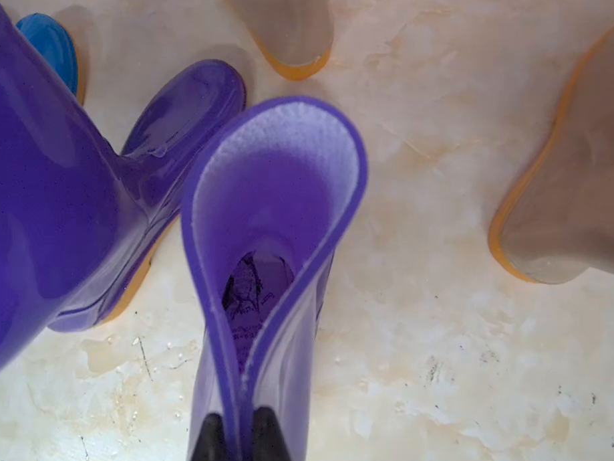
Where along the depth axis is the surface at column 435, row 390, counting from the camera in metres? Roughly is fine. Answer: 0.37 metres
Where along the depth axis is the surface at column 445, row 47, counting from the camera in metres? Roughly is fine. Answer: 0.41 metres
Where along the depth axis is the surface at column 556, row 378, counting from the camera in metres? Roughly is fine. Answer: 0.38 metres
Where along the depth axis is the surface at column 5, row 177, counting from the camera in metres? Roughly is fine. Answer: 0.16 metres
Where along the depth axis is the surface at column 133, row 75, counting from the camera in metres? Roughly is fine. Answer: 0.41 metres
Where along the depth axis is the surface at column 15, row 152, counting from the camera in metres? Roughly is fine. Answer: 0.16 metres
